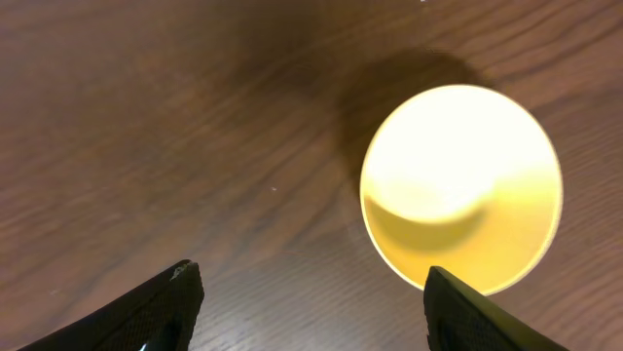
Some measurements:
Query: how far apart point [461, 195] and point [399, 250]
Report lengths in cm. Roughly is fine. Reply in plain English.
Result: Best guess: 6 centimetres.
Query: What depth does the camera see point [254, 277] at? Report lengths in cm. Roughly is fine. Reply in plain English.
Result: 21 centimetres, roughly.
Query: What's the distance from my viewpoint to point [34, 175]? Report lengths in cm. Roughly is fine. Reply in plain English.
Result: Approximately 20 centimetres.
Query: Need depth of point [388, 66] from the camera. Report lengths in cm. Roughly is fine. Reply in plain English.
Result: Close to 22 centimetres.
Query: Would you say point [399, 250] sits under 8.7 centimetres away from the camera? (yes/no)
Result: No
